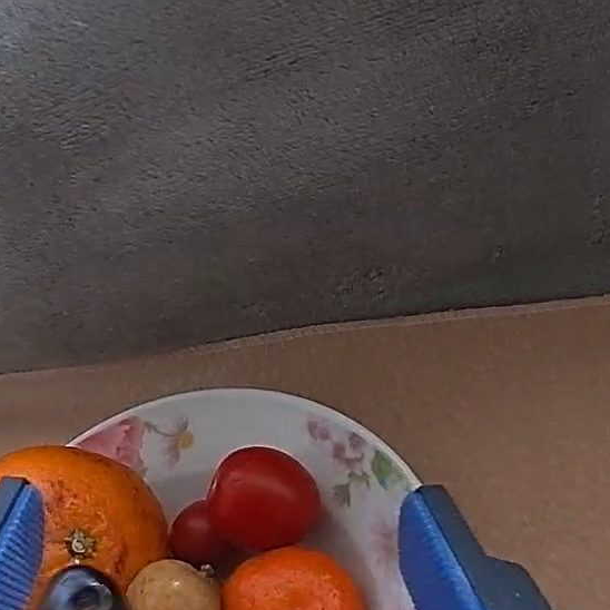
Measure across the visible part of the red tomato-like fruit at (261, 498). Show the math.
Actual size ≈ 3.3 cm
Edge pixels: (207, 498), (318, 498)
Size in pixels = 318 − 207 = 111 px
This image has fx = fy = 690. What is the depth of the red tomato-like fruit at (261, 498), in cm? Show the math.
Distance = focal length × actual size / size in pixels = 690 × 3.3 / 111 = 20.5 cm
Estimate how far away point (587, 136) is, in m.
0.161
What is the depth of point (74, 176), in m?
0.202
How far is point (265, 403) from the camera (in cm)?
22.4
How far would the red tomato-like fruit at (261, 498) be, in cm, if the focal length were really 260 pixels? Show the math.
Distance = focal length × actual size / size in pixels = 260 × 3.3 / 111 = 7.7 cm
